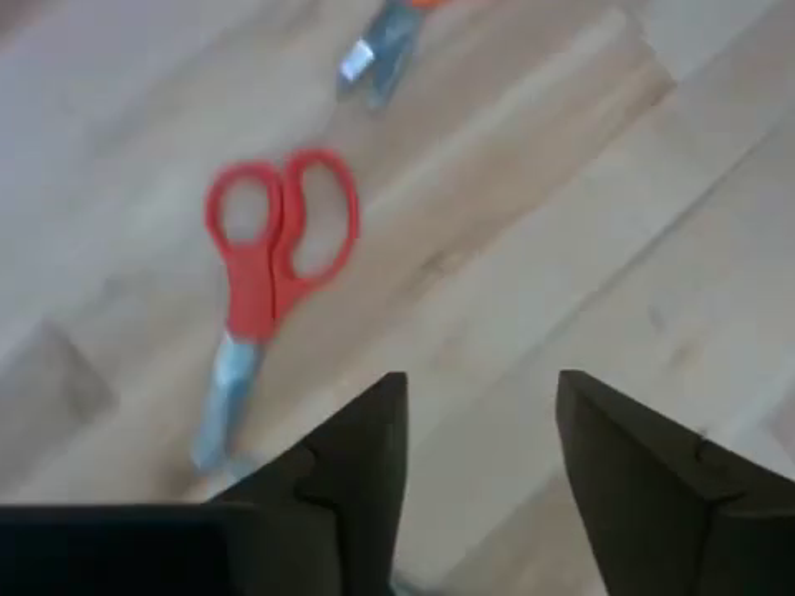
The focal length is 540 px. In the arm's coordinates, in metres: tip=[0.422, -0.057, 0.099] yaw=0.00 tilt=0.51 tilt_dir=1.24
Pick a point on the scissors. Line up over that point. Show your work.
Scissors: pixel (381, 50)
Spot straight below the gripper: (421, 386)
Offset right in the image ≈ -0.019 m
Offset up in the image ≈ 0.137 m
Image right, in the arm's axes = (cos(yaw), sin(yaw)) = (cos(0.00), sin(0.00)) = (1.000, 0.000)
Image up, in the arm's axes = (-sin(yaw), cos(yaw)) = (0.000, 1.000)
Move = offset right · image right + offset up · image up = -0.019 · (1.000, 0.000) + 0.137 · (0.000, 1.000) = (-0.019, 0.137) m
Goal = tip + move = (0.422, -0.057) + (-0.019, 0.137) = (0.403, 0.080) m
Length of the move = √((-0.019)² + 0.137²) = 0.138 m
Already lined up (within 0.02 m)? 0.138 ≥ 0.02, so no
